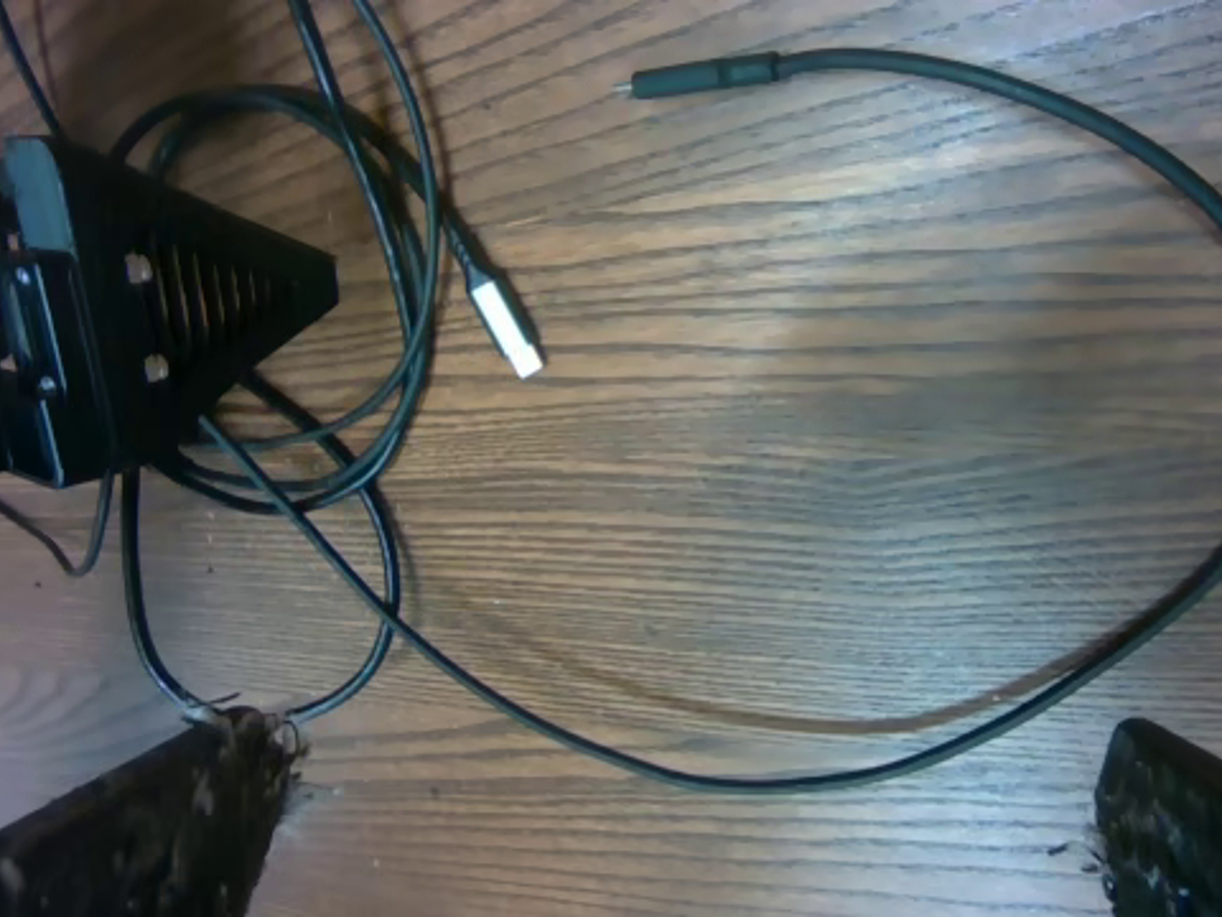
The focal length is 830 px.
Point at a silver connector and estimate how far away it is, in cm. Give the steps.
Location: (520, 352)
Endpoints: (480, 287), (534, 373)
Size in the image = √((534 − 480)² + (373 − 287)²) = 102 px
Real size ≈ 2.9 cm
Depth = focal length × real size ÷ size in the image = 830 × 2.9 ÷ 102 = 23.6 cm
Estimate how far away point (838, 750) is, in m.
0.246
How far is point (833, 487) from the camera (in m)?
0.219
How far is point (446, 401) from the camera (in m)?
0.256
